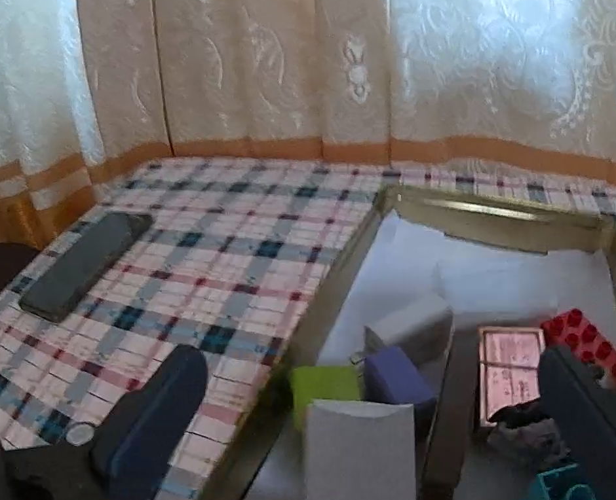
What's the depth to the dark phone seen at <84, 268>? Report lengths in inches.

13.2

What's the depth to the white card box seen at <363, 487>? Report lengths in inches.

4.7

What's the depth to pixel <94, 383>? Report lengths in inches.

9.3

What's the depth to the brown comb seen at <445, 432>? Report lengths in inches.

6.3

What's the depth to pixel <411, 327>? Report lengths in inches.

8.0

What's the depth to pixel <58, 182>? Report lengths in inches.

23.1

